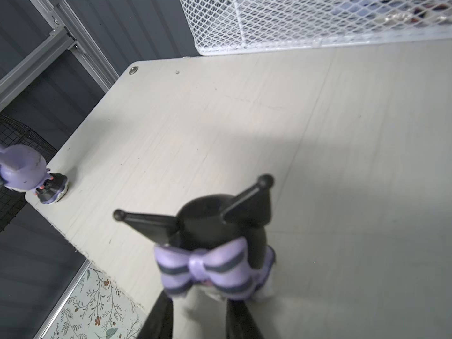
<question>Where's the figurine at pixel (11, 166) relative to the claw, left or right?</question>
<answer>left</answer>
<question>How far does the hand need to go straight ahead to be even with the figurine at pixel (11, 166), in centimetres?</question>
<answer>7.8 cm</answer>
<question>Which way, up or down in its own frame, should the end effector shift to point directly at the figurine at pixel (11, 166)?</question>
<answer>up</answer>
